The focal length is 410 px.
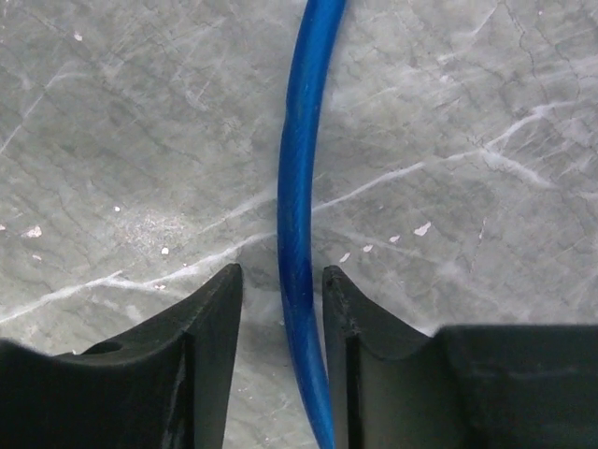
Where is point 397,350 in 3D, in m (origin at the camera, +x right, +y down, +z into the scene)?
(0.017, 0.021, 0.068)

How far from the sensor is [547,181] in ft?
0.480

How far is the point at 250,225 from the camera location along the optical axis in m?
0.150

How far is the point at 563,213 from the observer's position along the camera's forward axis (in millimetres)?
149

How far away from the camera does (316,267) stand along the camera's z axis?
0.153m

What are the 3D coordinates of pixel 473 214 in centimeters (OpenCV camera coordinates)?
(6.4, -0.4, 14.9)

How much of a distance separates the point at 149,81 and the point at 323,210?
0.075m

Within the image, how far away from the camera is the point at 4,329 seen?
15.9 cm

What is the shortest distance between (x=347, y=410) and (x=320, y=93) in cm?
9.9

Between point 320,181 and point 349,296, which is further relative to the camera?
point 320,181

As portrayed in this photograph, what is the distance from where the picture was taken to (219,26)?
0.135m

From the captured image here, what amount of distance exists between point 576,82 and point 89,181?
175 millimetres

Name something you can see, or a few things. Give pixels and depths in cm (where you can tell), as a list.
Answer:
- blue cable [295,187]
- grey marbled table [36,139]: 14.3 cm

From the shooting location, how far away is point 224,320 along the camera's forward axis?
12.0 centimetres

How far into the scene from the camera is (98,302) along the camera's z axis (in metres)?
0.156

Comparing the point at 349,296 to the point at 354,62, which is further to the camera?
the point at 354,62

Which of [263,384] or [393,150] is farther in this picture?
[263,384]

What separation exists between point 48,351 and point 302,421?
10.7cm
